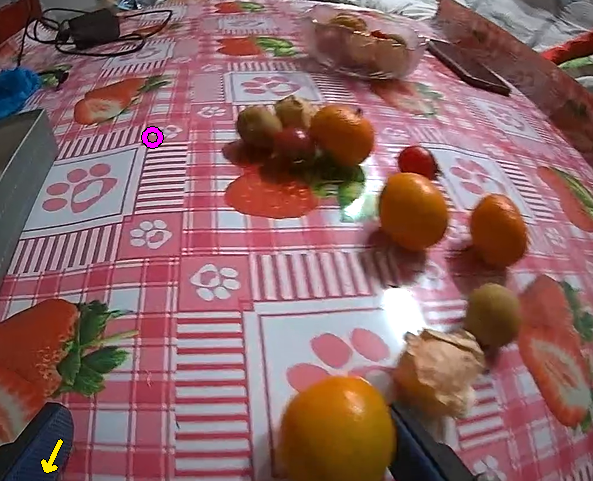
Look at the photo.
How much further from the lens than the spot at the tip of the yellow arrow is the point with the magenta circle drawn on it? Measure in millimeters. Around 148 millimeters, I think.
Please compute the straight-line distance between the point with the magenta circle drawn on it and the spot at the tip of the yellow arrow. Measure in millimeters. The distance is about 199 millimeters.
